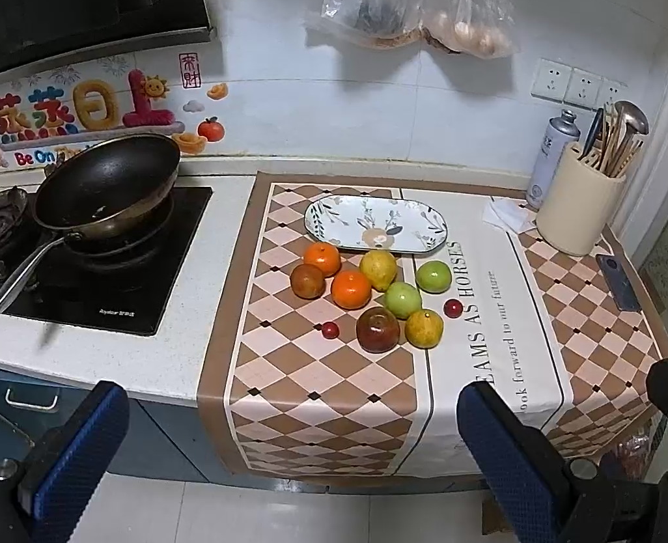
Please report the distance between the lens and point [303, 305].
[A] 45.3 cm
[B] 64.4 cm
B
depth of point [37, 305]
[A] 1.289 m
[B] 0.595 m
B
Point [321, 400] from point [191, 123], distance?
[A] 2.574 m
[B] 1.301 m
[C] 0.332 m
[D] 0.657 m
D
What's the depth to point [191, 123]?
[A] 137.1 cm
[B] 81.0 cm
B
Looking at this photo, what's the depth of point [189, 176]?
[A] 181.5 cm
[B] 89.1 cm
B
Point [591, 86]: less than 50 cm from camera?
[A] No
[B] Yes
A
